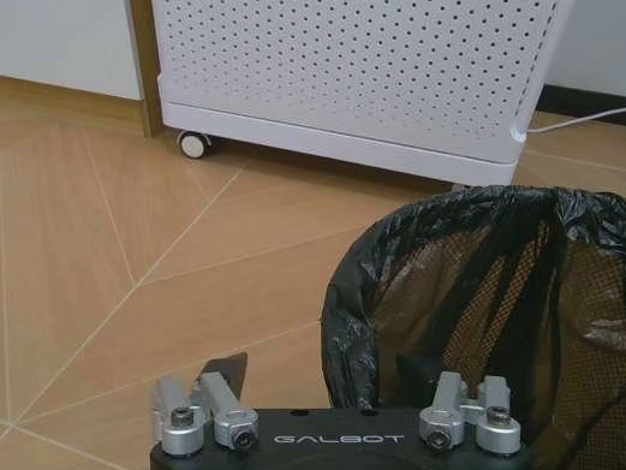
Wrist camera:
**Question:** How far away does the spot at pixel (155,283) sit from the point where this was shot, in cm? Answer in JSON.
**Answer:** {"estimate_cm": 57.7}

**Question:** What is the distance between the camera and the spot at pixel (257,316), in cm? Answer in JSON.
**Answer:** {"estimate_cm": 54.6}

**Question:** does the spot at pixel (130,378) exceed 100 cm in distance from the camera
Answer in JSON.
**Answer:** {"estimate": false}

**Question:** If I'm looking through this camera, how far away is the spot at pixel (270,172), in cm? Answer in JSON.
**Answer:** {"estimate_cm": 80.5}

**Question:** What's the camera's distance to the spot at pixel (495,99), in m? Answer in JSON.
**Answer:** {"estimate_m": 0.619}

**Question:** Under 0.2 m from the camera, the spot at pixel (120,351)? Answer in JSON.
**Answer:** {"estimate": false}

